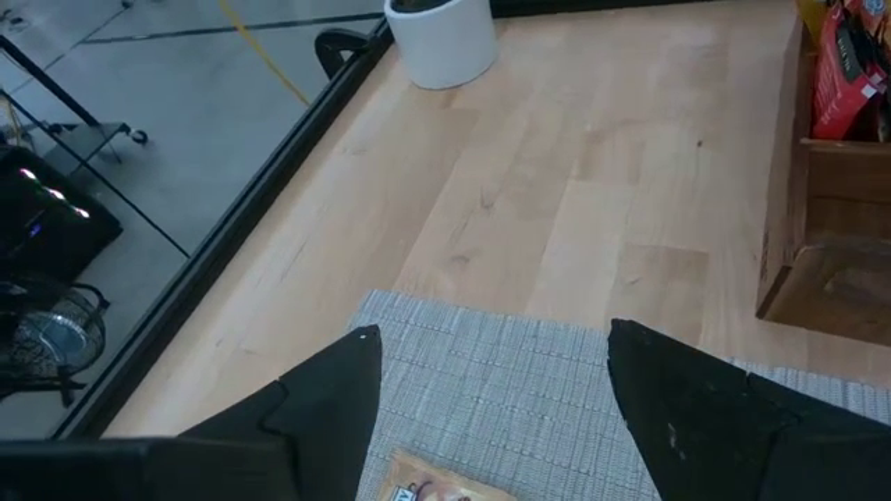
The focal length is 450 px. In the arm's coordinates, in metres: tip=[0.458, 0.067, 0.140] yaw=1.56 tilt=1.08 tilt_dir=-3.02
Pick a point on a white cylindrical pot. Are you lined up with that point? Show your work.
White cylindrical pot: at (443, 35)
Where the gripper would land if lowered vertically: (542, 482)
Error right in the image: about -0.032 m
Error up in the image: about 0.345 m
Image right, in the arm's axes = (cos(yaw), sin(yaw)) = (cos(1.56), sin(1.56)) = (0.011, 1.000)
Image up, in the arm's axes = (-sin(yaw), cos(yaw)) = (-1.000, 0.011)
Move = error right * image right + error up * image up = -0.032 * (0.011, 1.000) + 0.345 * (-1.000, 0.011) = (-0.345, -0.028) m
Target = tip + move = (0.458, 0.067) + (-0.345, -0.028) = (0.113, 0.039) m
Length of the move = sqrt((-0.345)^2 + (-0.028)^2) = 0.346 m
Lined up (within 0.02 m)? 0.346 >= 0.02, so no
